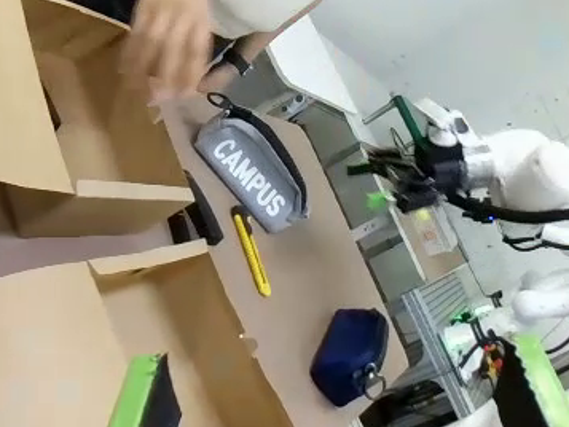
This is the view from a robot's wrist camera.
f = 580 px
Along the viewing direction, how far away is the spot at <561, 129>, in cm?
315.0 cm
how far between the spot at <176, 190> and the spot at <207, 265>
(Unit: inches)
3.4 in
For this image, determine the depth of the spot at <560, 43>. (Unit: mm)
3189 mm
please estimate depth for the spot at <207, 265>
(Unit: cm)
61.5 cm
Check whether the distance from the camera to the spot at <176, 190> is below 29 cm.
no
